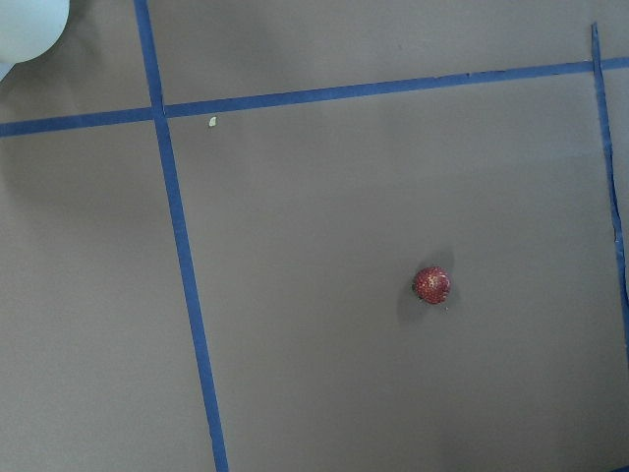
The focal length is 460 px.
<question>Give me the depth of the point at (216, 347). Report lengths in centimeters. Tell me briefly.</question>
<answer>The scene depth at the point at (216, 347) is 37 centimetres.</answer>
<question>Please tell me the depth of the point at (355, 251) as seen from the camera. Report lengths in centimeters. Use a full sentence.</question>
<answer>From the look of it, the point at (355, 251) is 39 centimetres from the camera.</answer>
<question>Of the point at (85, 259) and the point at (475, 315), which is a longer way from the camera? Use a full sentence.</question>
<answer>Between the point at (475, 315) and the point at (85, 259), the one that lies farther from the camera is the point at (475, 315).</answer>
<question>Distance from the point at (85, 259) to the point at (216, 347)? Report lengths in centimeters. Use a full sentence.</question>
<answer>Measured in 3D, the distance from the point at (216, 347) to the point at (85, 259) is 12 centimetres.</answer>
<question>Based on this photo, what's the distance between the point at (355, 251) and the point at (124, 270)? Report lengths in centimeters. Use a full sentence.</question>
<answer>The point at (124, 270) lies at a distance from the point at (355, 251) of about 18 centimetres.</answer>
